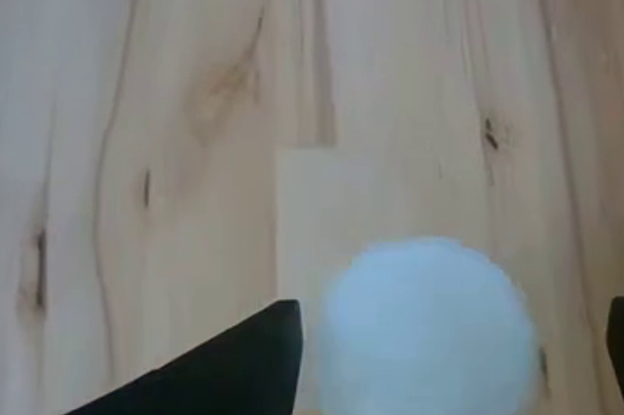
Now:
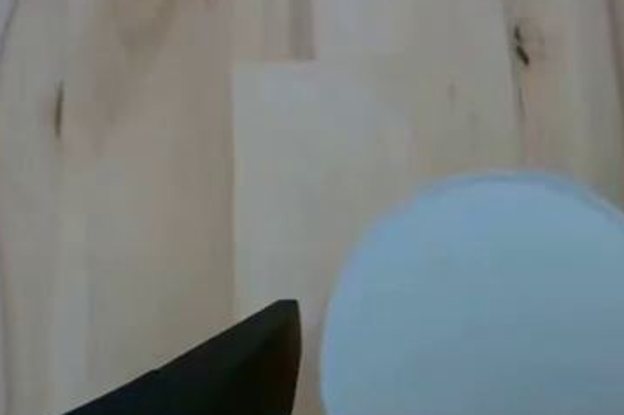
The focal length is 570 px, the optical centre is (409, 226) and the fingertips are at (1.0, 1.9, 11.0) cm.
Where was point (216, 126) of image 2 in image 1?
[263, 198]
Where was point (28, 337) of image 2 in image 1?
[126, 354]
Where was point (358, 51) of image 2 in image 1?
[368, 140]
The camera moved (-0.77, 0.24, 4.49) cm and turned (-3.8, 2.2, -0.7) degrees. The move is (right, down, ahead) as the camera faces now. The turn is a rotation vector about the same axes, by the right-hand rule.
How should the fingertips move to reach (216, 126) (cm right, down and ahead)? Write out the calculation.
Match in image 1: (263, 198)
Lens distortion: small
Without the rotation = (263, 198) rotated by (3.8, -2.2, 0.7) degrees = (239, 157)
Parallax in y = 157 − 126 = 31 px
Pixels from centre = 157 − 226 = -69 px
Depth = (focal length × move down − pixels from centre × move ahead) ÷ parallax = (570 × 0.24 − (-69) × 4.49) ÷ 31 = (136.8 − (-309.81)) ÷ 31 = 446.61 ÷ 31 = 14.4 cm
Right of the camera = (x − centre x) × depth ÷ focal length = (216 − 409) × 14.4 ÷ 570 = -4.9 cm
Down from the camera = (y − centre y) × depth ÷ focal length = (126 − 226) × 14.4 ÷ 570 = -2.5 cm
From the fingertips = (right, down, depth) − fingertips = (-4.9, -2.5, 14.4) − (1.0, 1.9, 11.0) = (-5.9, -4.4, 3.4) cm
If I closed now, would that point be between the fingertips? no
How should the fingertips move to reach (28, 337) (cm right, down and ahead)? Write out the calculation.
Match in image 1: (126, 354)
Lens distortion: small
Without the rotation = (126, 354) rotated by (3.8, -2.2, 0.7) degrees = (101, 313)
Parallax in x = 101 − 28 = 73 px
Pixels from centre = 101 − 409 = -308 px
Depth = (focal length × move right − pixels from centre × move ahead) ÷ parallax = (570 × (-0.77) − (-308) × 4.49) ÷ 73 = (-438.9 − (-1382.92)) ÷ 73 = 944.02 ÷ 73 = 12.9 cm
Right of the camera = (x − centre x) × depth ÷ focal length = (28 − 409) × 12.9 ÷ 570 = -8.6 cm
Down from the camera = (y − centre y) × depth ÷ focal length = (337 − 226) × 12.9 ÷ 570 = 2.5 cm
From the fingertips = (right, down, depth) − fingertips = (-8.6, 2.5, 12.9) − (1.0, 1.9, 11.0) = (-9.6, 0.6, 1.9) cm
If I closed now, would that point be between the fingertips? no
